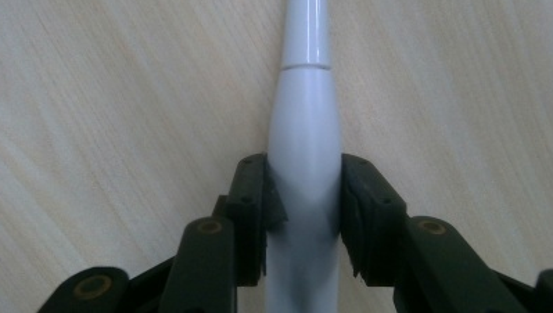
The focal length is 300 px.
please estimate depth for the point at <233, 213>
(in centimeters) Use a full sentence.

In camera coordinates, the point at <233, 213> has a depth of 7.1 centimeters.

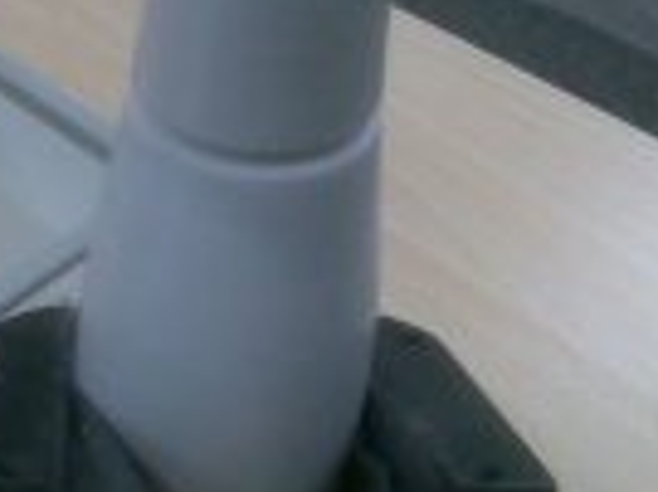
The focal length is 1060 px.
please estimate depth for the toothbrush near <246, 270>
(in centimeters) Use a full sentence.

In camera coordinates, the toothbrush near <246, 270> has a depth of 7.9 centimeters.

